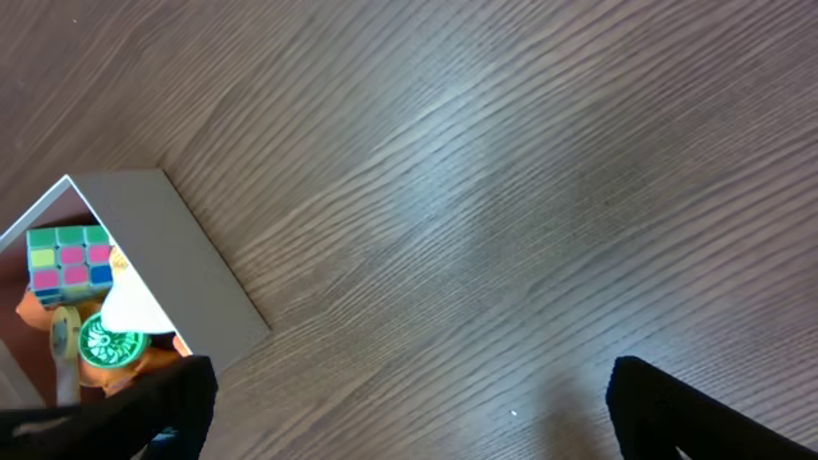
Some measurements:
1. The colourful puzzle cube on the left side of the tool? Answer yes or no.
yes
2. After a 500 millimeters push forward along its pointing axis, is the end effector still shy of the colourful puzzle cube? Answer yes or no.
no
3. How deep is the green disc relative to the fingertips, in the gripper's pointing direction in mm?
about 213 millimeters
4. Tell me if the green disc is further right than the fingers. Answer yes or no.
no
